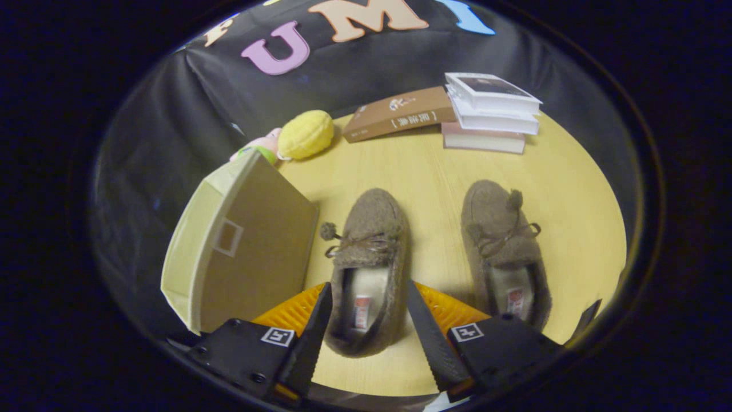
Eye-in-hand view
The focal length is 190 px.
**I want the one farther from the camera, point column 384, row 135 or point column 428, row 79.**
Point column 428, row 79

**I'm trying to tell which is farther from the camera, point column 301, row 139 or point column 509, row 184.**
Point column 301, row 139

**What is the direct line distance between point column 428, row 79 and point column 301, row 139? In m, please.**
About 0.547 m

**the camera and point column 498, row 141 less than 0.53 m apart?**
Yes

